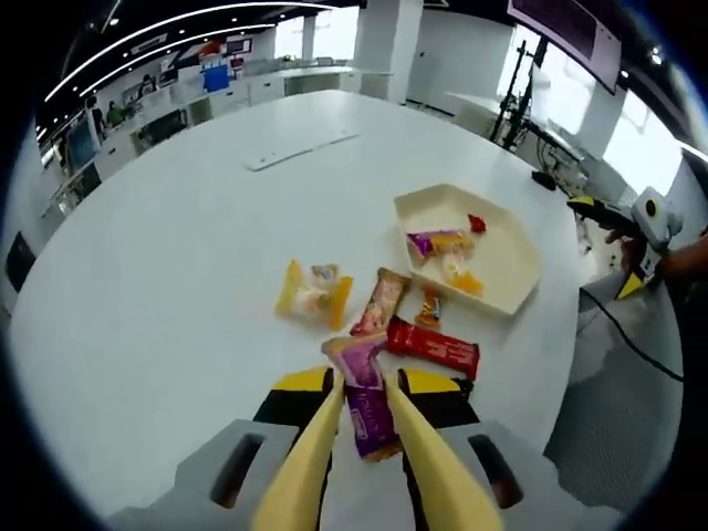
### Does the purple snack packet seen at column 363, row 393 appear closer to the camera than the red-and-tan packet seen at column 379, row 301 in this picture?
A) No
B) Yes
B)

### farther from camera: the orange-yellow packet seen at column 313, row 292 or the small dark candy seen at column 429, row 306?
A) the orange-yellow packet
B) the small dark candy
B)

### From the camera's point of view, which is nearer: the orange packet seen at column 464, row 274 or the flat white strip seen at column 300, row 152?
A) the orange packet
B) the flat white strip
A)

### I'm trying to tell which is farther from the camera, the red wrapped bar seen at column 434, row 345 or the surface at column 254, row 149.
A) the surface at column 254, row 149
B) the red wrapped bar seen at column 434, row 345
A)

